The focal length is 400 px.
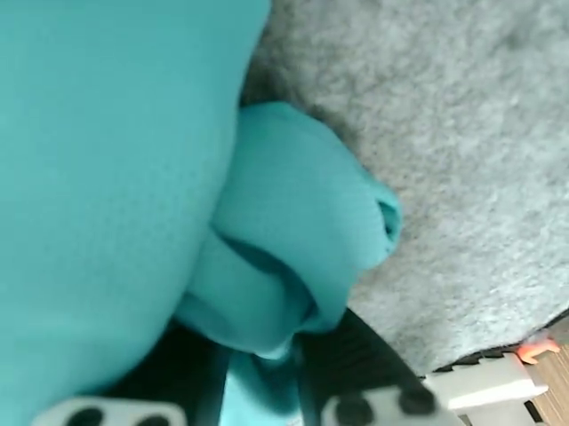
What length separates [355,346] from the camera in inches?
3.85

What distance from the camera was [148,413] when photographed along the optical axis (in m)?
0.073

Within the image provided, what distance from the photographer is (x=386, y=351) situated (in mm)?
95

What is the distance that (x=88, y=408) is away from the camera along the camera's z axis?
72 millimetres

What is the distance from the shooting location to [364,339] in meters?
0.100

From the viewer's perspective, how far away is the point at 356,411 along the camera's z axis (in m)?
0.076

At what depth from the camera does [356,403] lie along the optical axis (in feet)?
0.251
